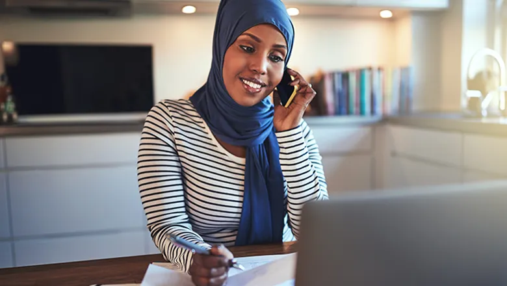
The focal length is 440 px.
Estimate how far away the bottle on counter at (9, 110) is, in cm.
246.3
